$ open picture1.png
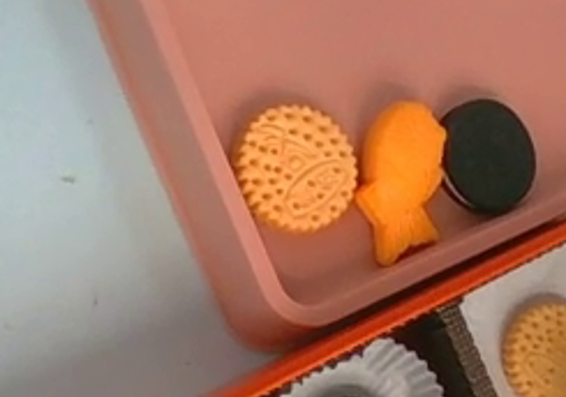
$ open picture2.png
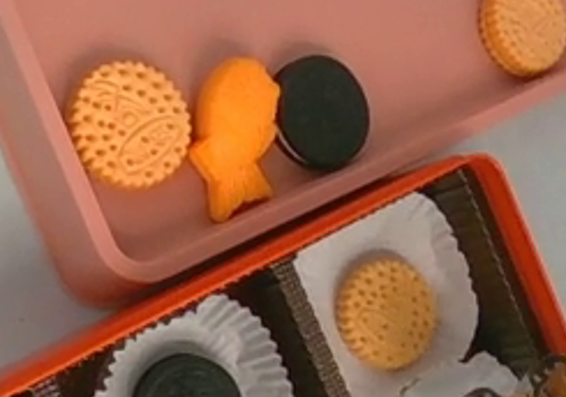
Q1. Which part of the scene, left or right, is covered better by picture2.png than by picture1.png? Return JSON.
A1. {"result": "right"}

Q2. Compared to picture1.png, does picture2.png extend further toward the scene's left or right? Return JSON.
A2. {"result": "right"}

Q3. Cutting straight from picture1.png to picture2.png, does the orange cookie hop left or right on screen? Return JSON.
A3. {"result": "left"}

